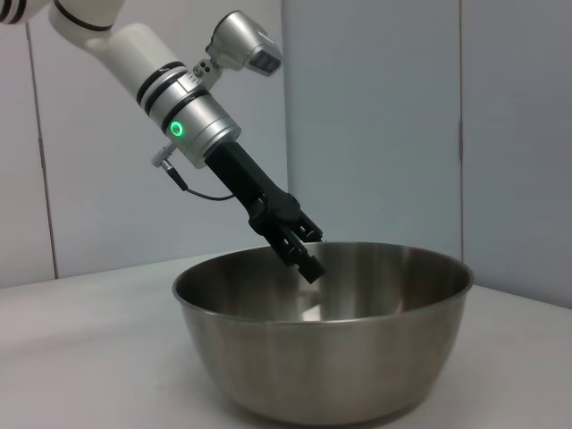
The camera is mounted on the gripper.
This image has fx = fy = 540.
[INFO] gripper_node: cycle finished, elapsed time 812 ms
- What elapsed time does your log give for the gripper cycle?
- 812 ms
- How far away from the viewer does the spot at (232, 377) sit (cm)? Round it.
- Roughly 33 centimetres from the viewpoint.
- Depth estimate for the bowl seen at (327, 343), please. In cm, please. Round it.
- 29 centimetres or so.
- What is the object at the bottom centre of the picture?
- It is a silver metal bowl.
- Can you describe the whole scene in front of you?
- A silver and white robot arm with a black gripper reaches down into a metal bowl. The bowl sits on a white surface, with plain pale grey panels behind it. A small green ring light glows on the arm.
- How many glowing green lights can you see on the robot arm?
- Just one.
